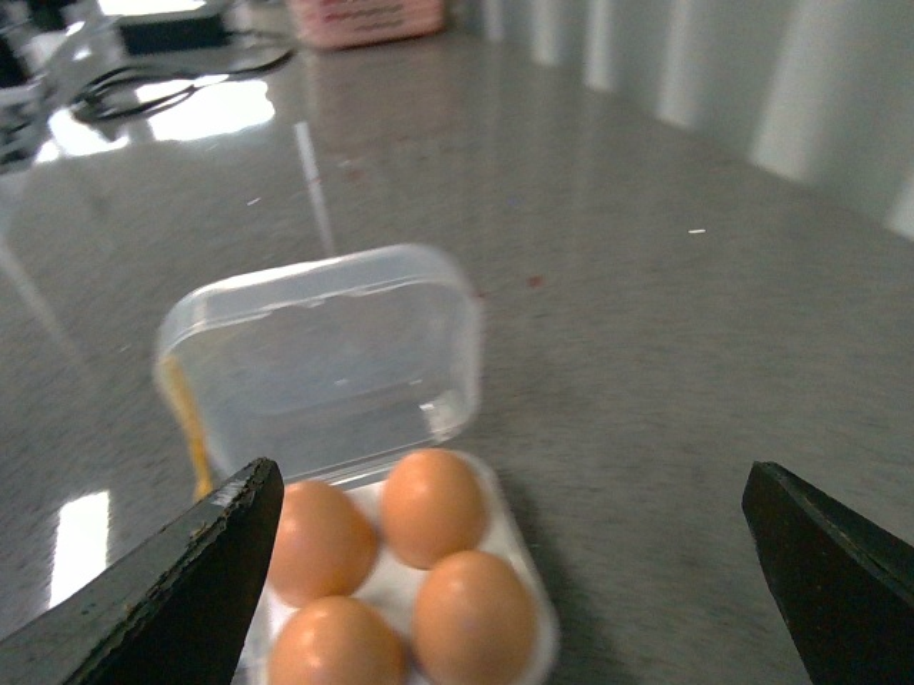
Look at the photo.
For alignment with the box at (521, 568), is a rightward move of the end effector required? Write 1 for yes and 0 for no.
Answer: 1
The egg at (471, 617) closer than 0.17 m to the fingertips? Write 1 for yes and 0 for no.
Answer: 1
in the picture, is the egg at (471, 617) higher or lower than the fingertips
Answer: lower
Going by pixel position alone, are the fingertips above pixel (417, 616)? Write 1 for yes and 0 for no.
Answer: 1
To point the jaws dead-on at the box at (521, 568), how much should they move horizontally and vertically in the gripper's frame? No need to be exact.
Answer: 1 cm to the right; 9 cm down
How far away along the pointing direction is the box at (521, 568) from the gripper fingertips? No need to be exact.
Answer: 6 cm
